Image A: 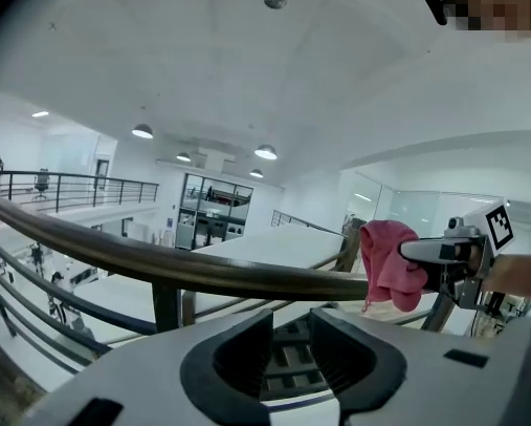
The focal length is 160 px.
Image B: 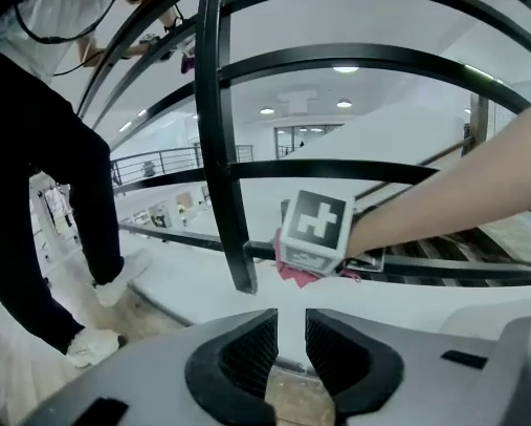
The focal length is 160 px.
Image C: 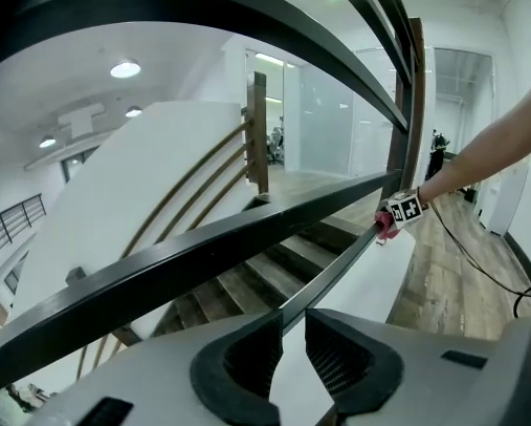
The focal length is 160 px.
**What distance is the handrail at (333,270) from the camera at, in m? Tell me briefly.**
Maybe 0.31 metres.

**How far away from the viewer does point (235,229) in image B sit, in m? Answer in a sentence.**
I'd say 0.36 metres.

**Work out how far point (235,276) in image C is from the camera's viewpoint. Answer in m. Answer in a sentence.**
I'd estimate 1.30 metres.

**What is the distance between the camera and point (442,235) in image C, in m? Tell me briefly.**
Estimated at 0.78 metres.

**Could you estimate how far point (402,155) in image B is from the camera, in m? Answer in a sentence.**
That's 1.21 metres.

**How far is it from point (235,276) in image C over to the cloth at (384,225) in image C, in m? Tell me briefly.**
About 1.20 metres apart.

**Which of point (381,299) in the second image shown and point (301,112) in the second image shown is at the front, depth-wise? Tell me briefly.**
point (381,299) in the second image shown

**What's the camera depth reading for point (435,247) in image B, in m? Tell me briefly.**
Around 0.98 metres.

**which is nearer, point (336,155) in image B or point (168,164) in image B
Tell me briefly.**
Going with point (336,155) in image B.

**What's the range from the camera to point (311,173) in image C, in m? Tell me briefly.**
Roughly 3.35 metres.

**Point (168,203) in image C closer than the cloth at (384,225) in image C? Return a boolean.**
False

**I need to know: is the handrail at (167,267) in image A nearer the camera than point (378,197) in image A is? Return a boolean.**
True

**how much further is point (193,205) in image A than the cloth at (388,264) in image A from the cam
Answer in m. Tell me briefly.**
Roughly 7.99 metres.

